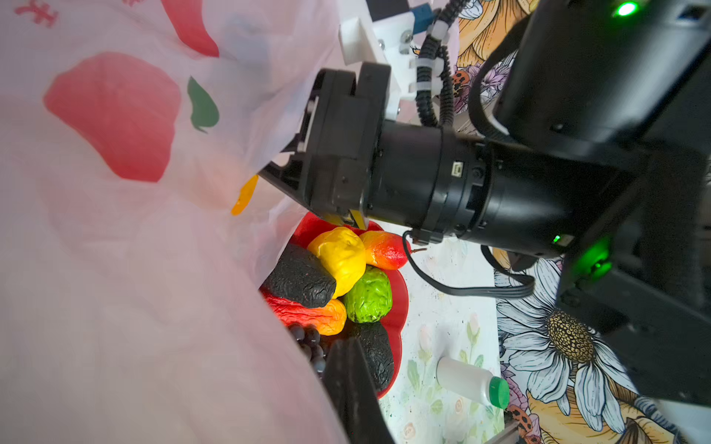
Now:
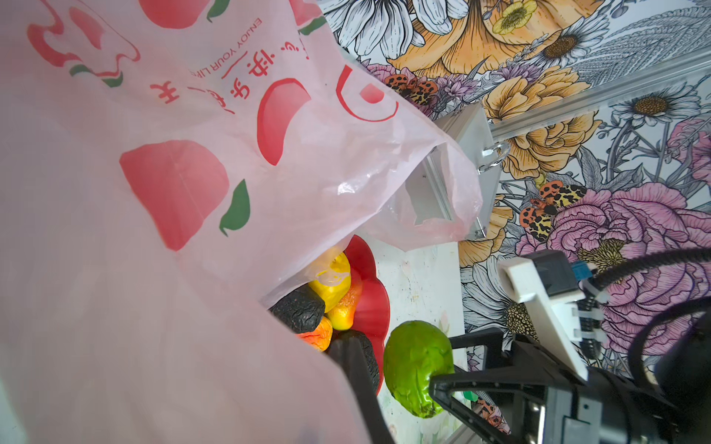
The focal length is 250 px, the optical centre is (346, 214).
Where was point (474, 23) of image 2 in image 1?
[507, 4]
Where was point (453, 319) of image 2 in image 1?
[484, 323]
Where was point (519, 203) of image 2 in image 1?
hidden
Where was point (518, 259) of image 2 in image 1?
moved
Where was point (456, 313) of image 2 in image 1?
[488, 318]
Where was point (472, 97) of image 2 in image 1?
hidden
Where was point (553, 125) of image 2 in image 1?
hidden
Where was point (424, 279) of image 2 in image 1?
[452, 277]
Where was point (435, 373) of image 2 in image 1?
moved
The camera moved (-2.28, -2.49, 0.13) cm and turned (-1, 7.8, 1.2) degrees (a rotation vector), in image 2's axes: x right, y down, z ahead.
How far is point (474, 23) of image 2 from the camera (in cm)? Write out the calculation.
Same point in image 1: (507, 4)
Lens distortion: small, but non-square pixels can throw off triangulation
Depth by eye ≈ 45.5 cm
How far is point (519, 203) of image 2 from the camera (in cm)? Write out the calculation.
Same point in image 1: hidden, so can't triangulate
Depth by eye ≈ 71.2 cm
